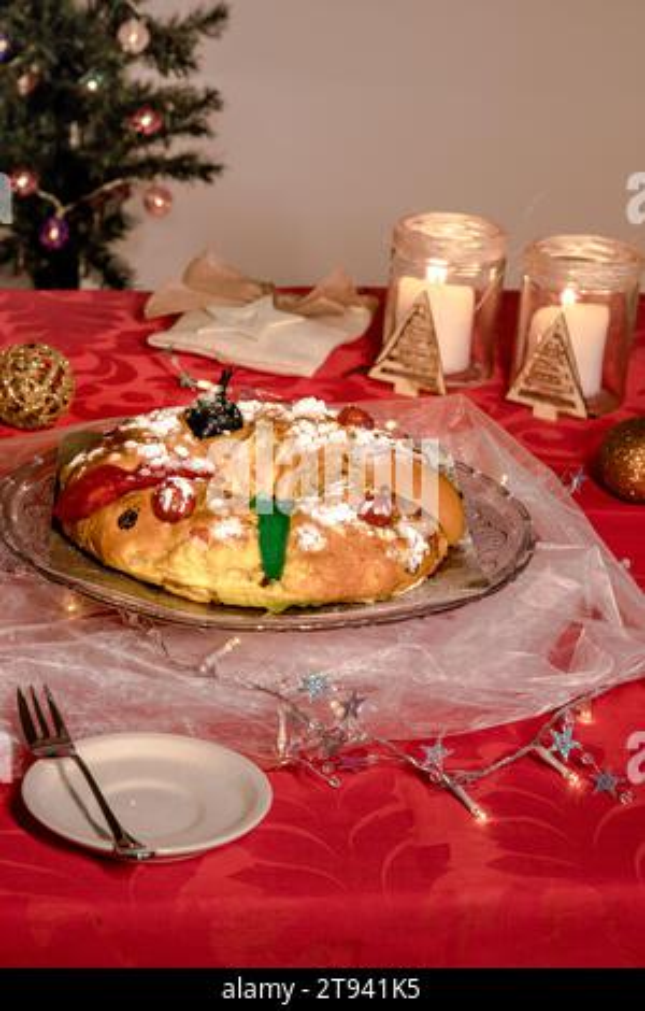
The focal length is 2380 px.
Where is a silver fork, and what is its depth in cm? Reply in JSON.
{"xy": [65, 747], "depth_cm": 141.7}
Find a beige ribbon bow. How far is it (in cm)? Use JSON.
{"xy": [246, 289], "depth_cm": 239.2}
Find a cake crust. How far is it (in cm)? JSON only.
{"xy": [220, 515], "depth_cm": 159.7}
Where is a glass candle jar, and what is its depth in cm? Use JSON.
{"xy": [450, 287], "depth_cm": 219.1}
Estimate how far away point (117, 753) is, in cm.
143.1
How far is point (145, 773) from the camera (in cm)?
141.8
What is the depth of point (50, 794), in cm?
139.5
